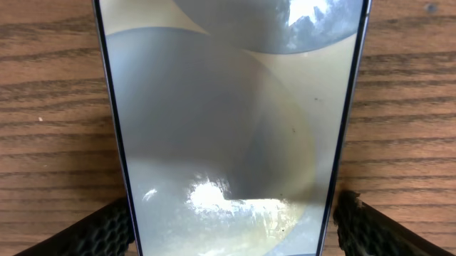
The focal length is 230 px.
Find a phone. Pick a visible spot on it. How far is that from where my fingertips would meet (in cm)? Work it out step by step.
Where the fingertips would meet: at (226, 210), depth: about 9.5 cm
Phone: at (231, 70), depth: about 6.9 cm
Forward = object depth - fingertip depth = 6.9 - 9.5 = -2.6 cm
Right of the fingertips: about 0.2 cm
Down from the fingertips: about -5.1 cm
Distance = sqrt(forward^2 + right^2 + down^2) = sqrt((-2.6)^2 + 0.2^2 + (-5.1)^2) = 5.7 cm
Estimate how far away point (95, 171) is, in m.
0.09
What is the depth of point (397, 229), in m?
0.07
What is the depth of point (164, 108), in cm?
7.3
